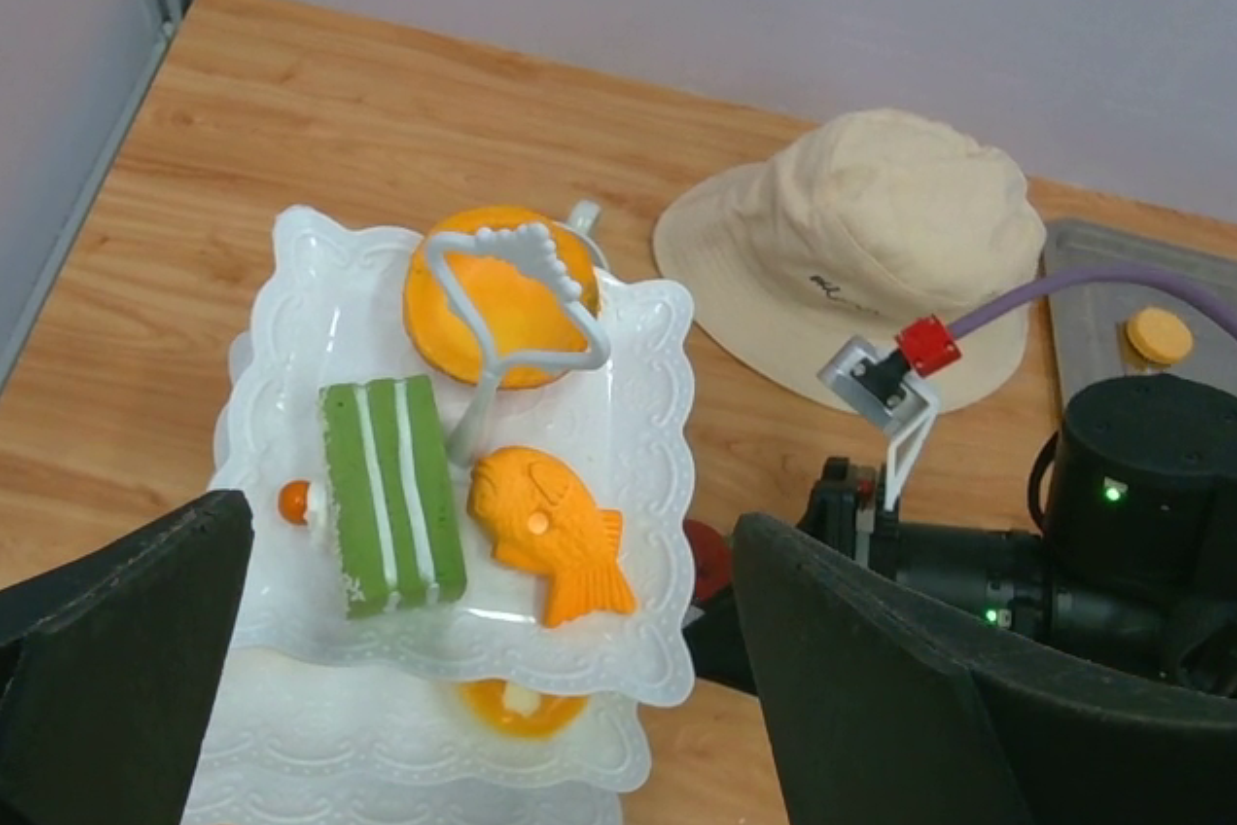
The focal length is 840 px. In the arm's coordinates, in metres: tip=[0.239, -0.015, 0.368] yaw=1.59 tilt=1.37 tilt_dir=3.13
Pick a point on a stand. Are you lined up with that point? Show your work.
Stand: at (316, 314)
Going straight down, the gripper lands at: (443, 652)
Offset right in the picture ≈ -0.047 m
Offset up in the picture ≈ 0.105 m
Picture right, in the arm's axes = (cos(yaw), sin(yaw)) = (cos(1.59), sin(1.59)) = (-0.019, 1.000)
Picture up, in the arm's axes = (-sin(yaw), cos(yaw)) = (-1.000, -0.019)
Move = offset right · picture right + offset up · picture up = -0.047 · (-0.019, 1.000) + 0.105 · (-1.000, -0.019) = (-0.104, -0.049) m
Target = tip + move = (0.239, -0.015) + (-0.104, -0.049) = (0.135, -0.064) m
Distance to move = √((-0.104)² + (-0.049)²) = 0.115 m
Lined up (within 0.02 m)? 0.115 ≥ 0.02, so no
